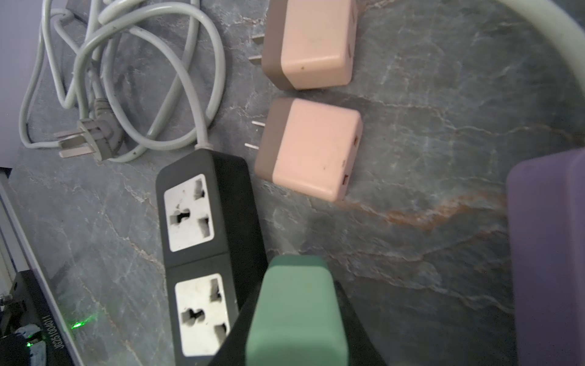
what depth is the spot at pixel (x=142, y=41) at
About 0.205 m

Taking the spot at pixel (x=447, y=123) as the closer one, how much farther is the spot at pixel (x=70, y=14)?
About 0.172 m

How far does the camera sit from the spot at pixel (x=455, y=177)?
About 0.093 m

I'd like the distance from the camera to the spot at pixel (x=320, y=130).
About 0.094 m

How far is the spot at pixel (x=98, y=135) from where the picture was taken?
About 0.174 m

